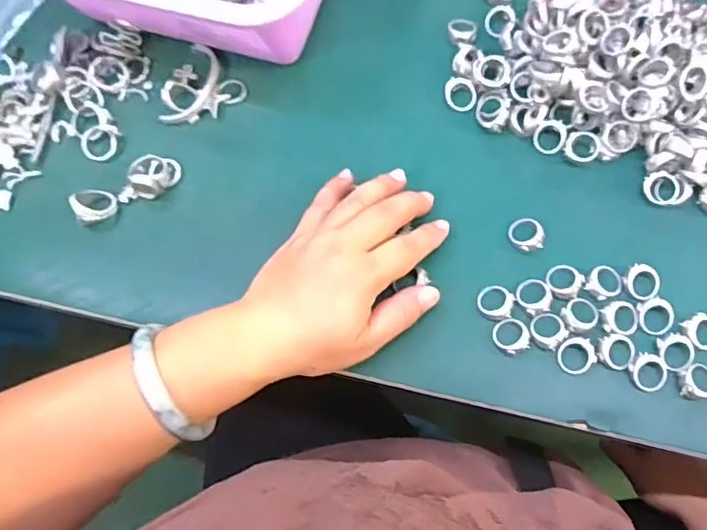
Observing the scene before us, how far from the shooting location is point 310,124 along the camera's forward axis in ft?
1.388

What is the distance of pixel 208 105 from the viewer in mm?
429

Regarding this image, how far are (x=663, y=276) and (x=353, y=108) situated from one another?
0.246 metres

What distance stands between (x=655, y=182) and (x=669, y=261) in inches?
2.15

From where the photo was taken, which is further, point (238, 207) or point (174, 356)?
point (238, 207)

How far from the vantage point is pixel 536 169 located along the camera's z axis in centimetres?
37.7

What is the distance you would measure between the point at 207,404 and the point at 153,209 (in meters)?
0.155

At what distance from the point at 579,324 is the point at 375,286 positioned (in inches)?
5.04

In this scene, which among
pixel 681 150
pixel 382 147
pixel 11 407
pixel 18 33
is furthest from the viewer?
pixel 18 33

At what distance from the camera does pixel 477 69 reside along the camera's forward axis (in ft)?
1.313

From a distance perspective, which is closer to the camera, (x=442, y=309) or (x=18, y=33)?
(x=442, y=309)

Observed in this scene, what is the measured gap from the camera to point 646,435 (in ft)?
1.011

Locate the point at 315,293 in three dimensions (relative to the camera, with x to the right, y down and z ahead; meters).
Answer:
(-0.018, 0.017, 0.319)

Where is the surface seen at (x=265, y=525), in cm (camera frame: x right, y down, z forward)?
(-3.1, 9.8, 21.4)

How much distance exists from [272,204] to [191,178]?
62 millimetres

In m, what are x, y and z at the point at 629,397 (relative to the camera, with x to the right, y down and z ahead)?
(0.168, 0.081, 0.314)

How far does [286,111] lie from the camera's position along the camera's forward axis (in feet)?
1.409

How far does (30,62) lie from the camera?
1.526 feet

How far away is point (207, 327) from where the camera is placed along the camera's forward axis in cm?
32.6

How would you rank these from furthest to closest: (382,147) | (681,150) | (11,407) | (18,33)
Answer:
(18,33) > (382,147) > (681,150) > (11,407)

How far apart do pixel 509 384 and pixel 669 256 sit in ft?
0.445

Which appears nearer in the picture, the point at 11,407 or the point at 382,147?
the point at 11,407

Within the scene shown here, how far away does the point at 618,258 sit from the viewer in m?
0.342
